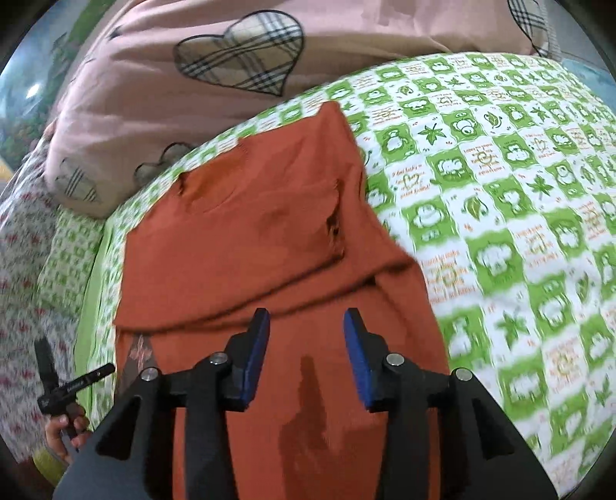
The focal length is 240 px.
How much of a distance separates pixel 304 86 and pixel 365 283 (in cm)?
27.3

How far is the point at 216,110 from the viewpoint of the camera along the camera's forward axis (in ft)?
0.95

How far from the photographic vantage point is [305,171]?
0.692 feet

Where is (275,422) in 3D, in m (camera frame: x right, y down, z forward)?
(-0.023, 0.126, 0.140)

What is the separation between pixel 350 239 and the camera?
163mm

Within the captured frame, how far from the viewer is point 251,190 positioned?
24.5 centimetres

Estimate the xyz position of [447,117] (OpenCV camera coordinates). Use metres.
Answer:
(0.136, -0.130, 0.169)

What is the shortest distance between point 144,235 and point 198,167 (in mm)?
150

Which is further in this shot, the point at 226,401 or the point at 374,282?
the point at 374,282

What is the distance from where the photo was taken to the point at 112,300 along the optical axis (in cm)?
33.5

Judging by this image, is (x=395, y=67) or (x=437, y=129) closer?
(x=437, y=129)

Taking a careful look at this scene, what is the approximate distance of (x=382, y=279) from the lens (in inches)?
5.64

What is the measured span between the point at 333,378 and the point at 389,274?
7.7 cm

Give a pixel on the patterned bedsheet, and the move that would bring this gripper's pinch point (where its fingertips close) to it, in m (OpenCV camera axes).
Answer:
[499,214], offset (0.137, -0.064, -0.005)

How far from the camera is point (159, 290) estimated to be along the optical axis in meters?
0.26

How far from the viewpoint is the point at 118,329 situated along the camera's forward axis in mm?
287

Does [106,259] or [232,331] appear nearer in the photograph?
[232,331]

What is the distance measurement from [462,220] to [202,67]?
14.04 inches
